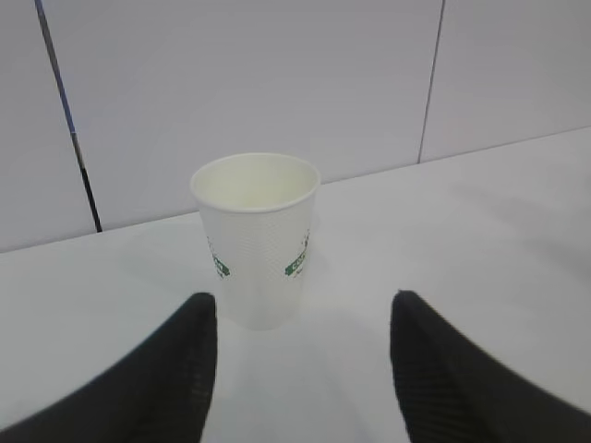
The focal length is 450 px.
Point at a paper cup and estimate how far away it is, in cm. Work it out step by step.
Pixel: (255, 197)
Endpoints: (247, 154), (293, 311)
Apparent size = √((293 − 247)² + (311 − 154)²) = 164 px
True size ≈ 13.5 cm
Depth = focal length × true size ÷ apparent size = 450 × 13.5 ÷ 164 = 37.0 cm
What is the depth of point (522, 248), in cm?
48.5
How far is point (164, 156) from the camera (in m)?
0.499
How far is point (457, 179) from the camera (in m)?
0.626
